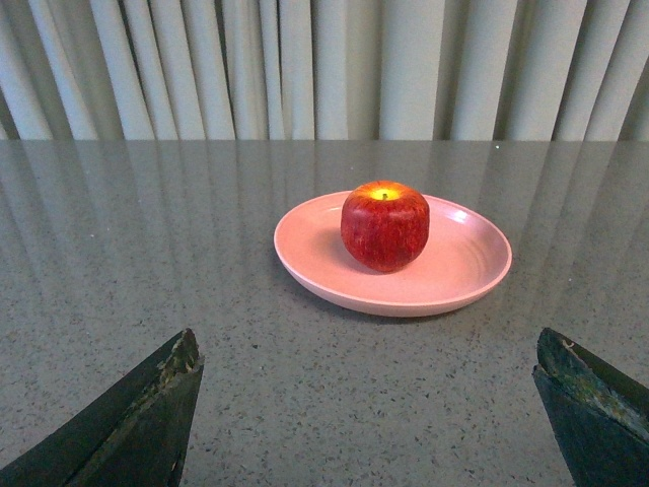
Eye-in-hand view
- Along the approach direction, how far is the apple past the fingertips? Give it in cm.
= 19.3
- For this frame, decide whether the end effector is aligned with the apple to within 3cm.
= no
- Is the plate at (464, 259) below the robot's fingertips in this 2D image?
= no
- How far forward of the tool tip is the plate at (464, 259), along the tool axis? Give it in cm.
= 22.1
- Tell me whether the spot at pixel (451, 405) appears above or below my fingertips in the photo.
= below
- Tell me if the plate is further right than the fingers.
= yes
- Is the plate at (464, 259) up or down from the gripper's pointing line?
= down
